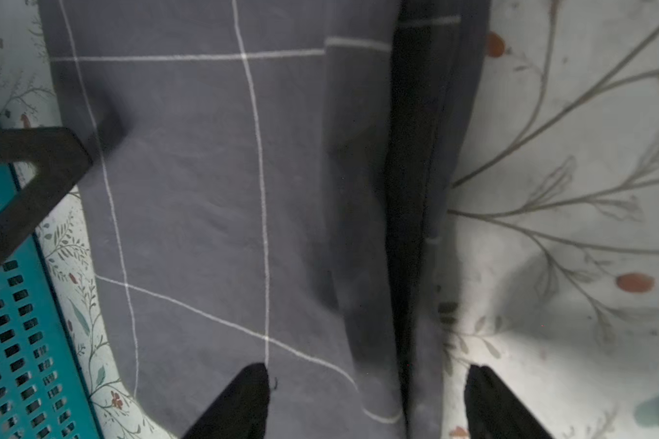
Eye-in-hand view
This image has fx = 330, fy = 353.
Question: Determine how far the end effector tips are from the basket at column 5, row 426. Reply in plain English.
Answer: About 288 millimetres from the basket at column 5, row 426.

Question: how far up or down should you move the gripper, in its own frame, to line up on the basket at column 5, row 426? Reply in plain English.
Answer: Move the gripper 138 millimetres down.

